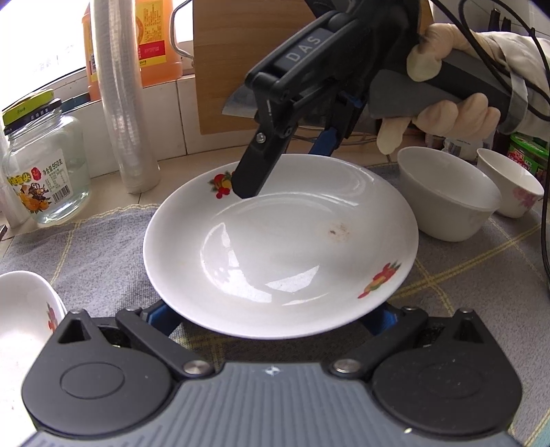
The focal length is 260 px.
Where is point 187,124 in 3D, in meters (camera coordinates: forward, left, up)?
(0.310, 0.113, 0.143)

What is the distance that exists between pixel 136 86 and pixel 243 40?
0.12 meters

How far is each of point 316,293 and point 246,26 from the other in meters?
0.26

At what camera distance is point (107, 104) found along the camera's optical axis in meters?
0.20

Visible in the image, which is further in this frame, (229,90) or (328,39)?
(229,90)

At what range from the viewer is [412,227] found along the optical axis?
0.13 metres

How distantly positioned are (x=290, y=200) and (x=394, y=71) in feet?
0.41

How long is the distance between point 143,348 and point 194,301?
4.4 cm

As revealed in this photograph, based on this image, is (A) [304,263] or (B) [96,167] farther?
(B) [96,167]

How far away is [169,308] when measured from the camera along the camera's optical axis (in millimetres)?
112

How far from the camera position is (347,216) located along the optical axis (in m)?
0.18

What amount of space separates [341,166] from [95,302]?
21.3 centimetres

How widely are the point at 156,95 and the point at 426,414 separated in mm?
364

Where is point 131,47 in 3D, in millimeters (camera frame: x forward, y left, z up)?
(173, 137, 178)

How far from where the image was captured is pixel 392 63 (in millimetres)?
125

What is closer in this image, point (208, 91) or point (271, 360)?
point (271, 360)

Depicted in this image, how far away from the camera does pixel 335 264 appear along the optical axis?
6.11 inches

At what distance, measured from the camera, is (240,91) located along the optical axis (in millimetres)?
224

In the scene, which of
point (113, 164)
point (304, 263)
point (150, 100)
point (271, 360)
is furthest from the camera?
point (113, 164)

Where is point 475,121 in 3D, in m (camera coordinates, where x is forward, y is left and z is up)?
(0.112, -0.129, 0.070)

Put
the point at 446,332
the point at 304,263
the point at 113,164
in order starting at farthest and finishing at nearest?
the point at 113,164 > the point at 304,263 > the point at 446,332

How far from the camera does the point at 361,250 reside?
0.15 m

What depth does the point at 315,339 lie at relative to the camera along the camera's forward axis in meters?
0.13
